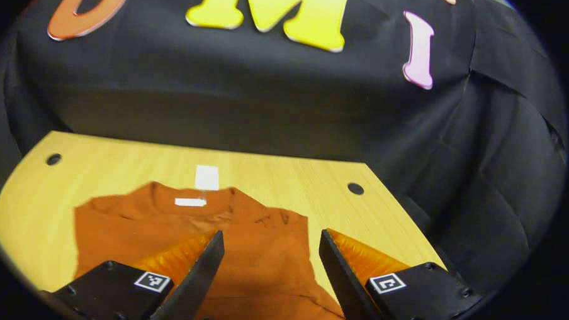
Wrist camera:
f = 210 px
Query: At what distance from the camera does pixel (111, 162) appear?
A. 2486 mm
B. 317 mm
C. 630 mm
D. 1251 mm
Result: B
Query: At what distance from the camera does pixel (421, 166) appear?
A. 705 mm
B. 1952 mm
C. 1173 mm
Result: A
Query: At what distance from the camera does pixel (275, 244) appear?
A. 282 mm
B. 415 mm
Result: A
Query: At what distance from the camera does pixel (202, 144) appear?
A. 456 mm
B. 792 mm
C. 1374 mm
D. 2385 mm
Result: A
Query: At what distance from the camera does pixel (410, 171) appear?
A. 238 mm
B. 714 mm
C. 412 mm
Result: B
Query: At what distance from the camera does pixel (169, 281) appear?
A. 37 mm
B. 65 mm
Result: B
